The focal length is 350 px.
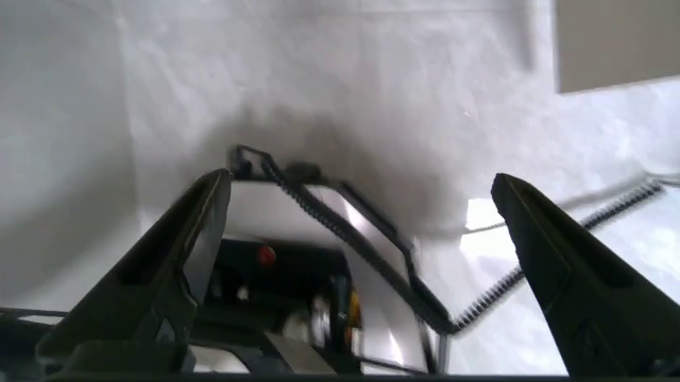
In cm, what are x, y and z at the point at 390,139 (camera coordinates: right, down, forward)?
(10.6, -10.1, 70.9)

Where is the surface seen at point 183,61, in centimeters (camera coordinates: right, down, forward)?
(-35.0, -29.0, 78.5)

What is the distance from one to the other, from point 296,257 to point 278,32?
461 millimetres

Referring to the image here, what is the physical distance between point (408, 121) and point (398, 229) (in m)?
0.231

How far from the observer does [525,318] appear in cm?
72.3

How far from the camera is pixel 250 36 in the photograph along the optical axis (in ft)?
2.416

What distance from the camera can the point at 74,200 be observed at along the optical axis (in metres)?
0.741

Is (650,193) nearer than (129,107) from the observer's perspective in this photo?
Yes

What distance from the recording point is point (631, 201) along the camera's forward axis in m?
0.622

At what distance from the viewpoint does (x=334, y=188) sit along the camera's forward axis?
671 millimetres

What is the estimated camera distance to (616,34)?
0.326 m

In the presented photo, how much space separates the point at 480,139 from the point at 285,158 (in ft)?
1.322

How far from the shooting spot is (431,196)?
72.1 centimetres

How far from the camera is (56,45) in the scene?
2.178ft

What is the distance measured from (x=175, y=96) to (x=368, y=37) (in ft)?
1.508

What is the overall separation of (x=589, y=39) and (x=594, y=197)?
0.385 meters

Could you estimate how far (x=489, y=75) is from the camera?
2.104 feet

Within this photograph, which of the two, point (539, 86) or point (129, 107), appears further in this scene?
point (129, 107)

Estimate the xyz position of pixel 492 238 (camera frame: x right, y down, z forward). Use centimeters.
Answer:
(31.6, 10.1, 71.1)

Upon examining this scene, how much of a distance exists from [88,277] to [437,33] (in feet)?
3.006
